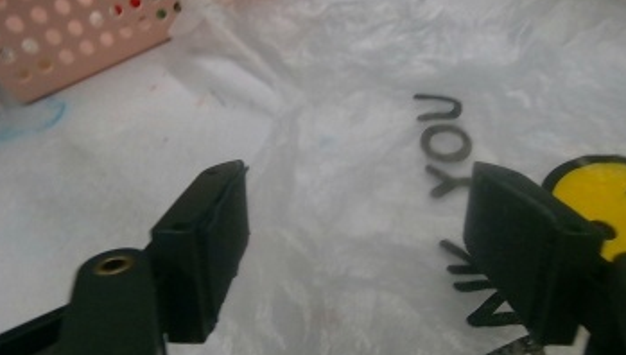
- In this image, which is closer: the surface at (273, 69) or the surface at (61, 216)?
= surface at (61, 216)
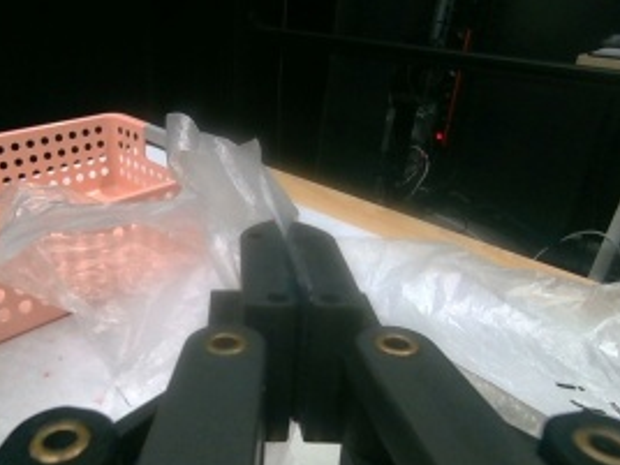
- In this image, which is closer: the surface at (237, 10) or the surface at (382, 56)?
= surface at (382, 56)
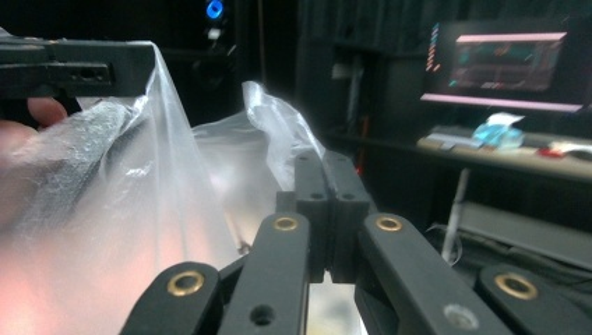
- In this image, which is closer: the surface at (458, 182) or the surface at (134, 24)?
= surface at (134, 24)
